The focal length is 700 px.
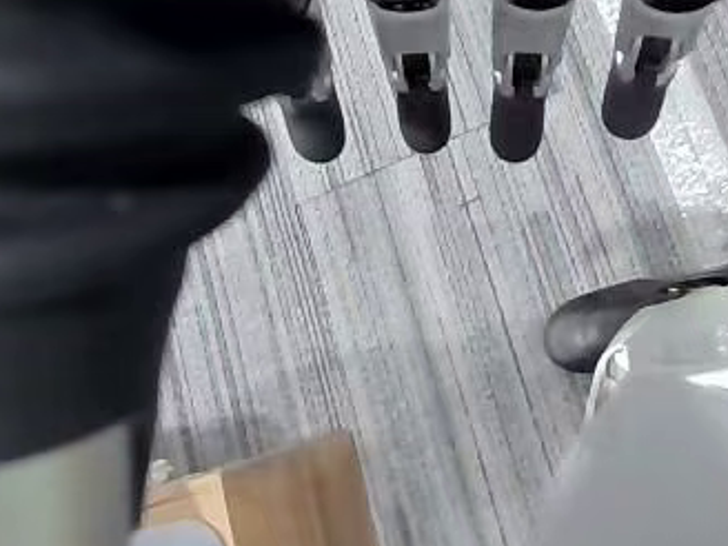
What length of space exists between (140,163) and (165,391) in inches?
32.12

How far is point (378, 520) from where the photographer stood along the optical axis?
705 millimetres

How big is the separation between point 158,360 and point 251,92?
29 mm

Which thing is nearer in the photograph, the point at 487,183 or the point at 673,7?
the point at 673,7

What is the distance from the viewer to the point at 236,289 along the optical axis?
2.544 ft

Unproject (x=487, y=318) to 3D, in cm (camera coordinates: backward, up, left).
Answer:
(-64.5, -4.2, -11.4)

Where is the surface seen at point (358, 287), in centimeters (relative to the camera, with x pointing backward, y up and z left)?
(-70.5, -1.4, 0.5)

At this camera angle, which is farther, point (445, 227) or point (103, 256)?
point (445, 227)

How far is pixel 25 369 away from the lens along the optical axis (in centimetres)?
5.9

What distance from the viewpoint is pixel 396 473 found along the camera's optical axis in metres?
0.698

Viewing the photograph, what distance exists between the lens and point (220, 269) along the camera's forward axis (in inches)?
30.87

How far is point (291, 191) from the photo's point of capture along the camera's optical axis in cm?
73.3

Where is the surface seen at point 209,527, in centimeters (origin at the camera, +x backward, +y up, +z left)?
(-48.8, -16.4, 9.8)

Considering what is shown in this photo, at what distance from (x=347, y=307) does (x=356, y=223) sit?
3.35 inches

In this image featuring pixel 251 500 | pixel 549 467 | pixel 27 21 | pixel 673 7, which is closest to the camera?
pixel 27 21

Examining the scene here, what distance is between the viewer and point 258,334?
0.766 metres

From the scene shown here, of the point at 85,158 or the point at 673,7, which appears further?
the point at 673,7

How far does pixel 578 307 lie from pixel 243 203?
543mm

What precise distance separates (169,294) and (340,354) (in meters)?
0.653

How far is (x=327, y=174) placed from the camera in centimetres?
71.1

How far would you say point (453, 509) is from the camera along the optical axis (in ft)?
2.211

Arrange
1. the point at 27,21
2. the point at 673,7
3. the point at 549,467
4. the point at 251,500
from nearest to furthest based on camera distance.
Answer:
the point at 27,21 → the point at 673,7 → the point at 251,500 → the point at 549,467
